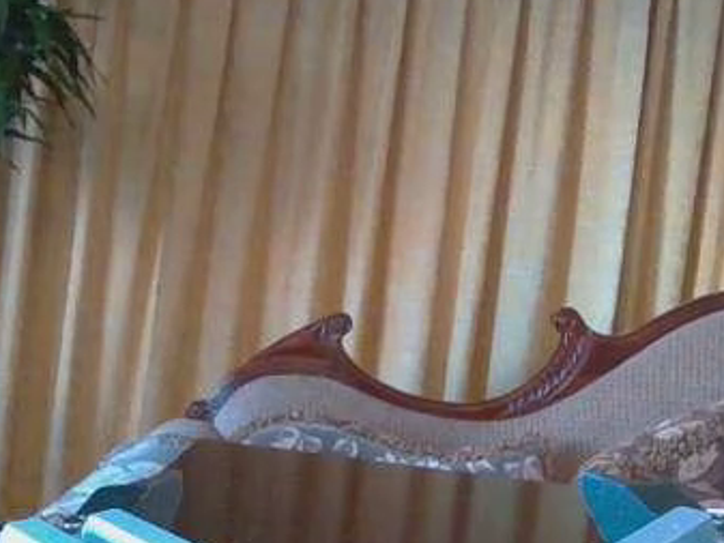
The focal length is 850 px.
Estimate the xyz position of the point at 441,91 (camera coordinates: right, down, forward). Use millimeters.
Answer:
(243, -552, 2614)

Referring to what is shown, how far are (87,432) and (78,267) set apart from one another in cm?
52.0

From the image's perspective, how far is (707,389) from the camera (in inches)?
78.29

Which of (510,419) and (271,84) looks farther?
(271,84)

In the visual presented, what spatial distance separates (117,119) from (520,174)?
1.260 meters

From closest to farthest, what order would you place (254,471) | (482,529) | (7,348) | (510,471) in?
(482,529) → (254,471) → (510,471) → (7,348)

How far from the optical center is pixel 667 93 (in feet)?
8.642

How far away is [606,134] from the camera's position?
259.0 centimetres

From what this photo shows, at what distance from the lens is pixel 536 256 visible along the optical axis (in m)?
2.604

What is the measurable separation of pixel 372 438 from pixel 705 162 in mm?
1486

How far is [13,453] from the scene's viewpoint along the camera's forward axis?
261.2cm

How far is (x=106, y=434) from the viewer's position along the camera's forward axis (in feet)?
8.590

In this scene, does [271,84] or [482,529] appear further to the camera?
[271,84]

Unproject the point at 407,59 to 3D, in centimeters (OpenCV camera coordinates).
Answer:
(13.8, -65.2, 261.9)

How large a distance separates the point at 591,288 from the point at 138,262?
1393 mm

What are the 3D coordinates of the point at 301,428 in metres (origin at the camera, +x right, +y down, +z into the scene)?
(-0.131, 0.341, 1.830)

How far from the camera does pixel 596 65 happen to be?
2.607m

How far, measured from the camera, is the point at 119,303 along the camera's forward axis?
8.614 ft

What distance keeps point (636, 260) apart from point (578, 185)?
11.65 inches

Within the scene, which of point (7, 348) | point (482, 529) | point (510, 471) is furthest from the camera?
point (7, 348)

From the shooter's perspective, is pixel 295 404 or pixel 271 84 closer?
pixel 295 404

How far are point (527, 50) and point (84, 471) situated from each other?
185.2cm

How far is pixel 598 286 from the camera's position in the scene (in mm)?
2567
